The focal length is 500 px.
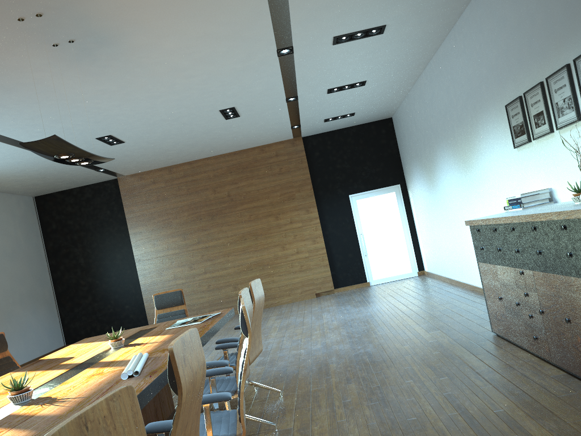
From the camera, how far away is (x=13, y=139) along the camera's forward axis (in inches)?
292

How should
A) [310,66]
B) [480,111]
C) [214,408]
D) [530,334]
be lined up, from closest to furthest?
1. [214,408]
2. [530,334]
3. [480,111]
4. [310,66]

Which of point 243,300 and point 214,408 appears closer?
point 243,300

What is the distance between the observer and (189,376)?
2.03 metres

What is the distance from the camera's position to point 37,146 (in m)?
4.01

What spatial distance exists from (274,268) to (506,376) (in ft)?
26.1

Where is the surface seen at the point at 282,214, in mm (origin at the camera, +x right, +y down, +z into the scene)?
(-190, -623, 11638)

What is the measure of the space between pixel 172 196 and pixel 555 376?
9501 millimetres

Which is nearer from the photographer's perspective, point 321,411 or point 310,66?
point 321,411

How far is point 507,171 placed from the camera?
587 centimetres

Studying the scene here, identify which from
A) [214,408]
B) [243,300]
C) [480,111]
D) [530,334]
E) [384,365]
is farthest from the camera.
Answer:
[480,111]

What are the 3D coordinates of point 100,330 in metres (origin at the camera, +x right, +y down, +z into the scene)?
(-4.53, 2.13, 11.95)

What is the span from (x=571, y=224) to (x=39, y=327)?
10.9 meters

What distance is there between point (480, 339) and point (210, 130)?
6.15 m

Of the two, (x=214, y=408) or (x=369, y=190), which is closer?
(x=214, y=408)

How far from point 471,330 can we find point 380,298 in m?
3.83

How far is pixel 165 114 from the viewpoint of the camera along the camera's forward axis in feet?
25.5

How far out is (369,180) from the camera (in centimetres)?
1165

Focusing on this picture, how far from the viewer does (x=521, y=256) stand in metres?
4.16

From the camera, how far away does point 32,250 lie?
1146 centimetres

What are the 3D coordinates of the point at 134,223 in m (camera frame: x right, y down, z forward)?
(-3.67, -0.41, 11.79)

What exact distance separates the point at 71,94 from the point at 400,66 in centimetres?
478

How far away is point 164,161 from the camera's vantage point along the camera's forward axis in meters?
11.1
